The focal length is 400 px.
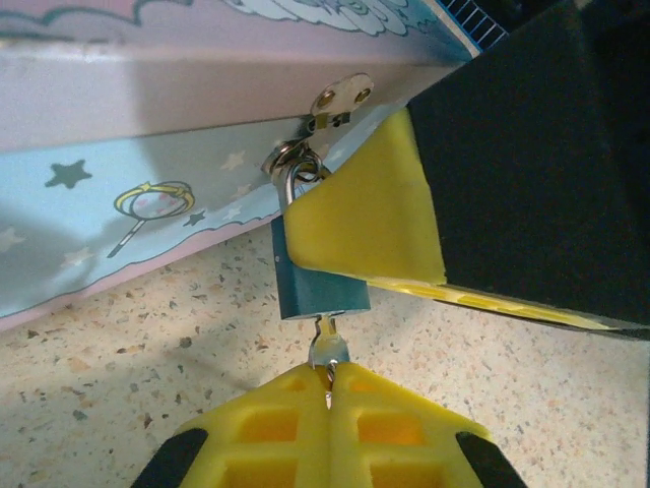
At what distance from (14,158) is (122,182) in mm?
20

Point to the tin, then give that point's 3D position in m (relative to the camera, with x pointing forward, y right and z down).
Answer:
(122, 193), at (0.077, -0.040, -0.010)

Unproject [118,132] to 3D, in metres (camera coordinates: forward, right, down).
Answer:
(0.063, -0.033, -0.018)

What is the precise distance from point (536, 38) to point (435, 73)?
5.6 cm

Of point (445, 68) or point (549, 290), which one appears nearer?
point (549, 290)

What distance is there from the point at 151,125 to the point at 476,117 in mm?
55

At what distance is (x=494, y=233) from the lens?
0.211 feet

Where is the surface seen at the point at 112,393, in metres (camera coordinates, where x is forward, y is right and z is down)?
(0.099, -0.054, 0.038)

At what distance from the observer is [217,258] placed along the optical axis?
136 mm

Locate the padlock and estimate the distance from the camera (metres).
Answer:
[305, 290], 0.091 metres

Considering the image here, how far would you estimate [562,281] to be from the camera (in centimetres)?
5.9

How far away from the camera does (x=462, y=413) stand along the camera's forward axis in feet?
0.54

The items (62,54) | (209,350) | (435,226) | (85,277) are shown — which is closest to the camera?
(62,54)

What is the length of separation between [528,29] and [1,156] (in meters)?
0.08

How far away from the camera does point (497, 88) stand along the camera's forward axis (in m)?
0.07

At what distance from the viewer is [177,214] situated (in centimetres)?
9.8

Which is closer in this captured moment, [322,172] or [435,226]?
[435,226]

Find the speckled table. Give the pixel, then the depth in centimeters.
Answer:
[122, 336], 10.7 centimeters

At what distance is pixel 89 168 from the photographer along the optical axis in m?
0.07

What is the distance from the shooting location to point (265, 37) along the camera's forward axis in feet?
0.23
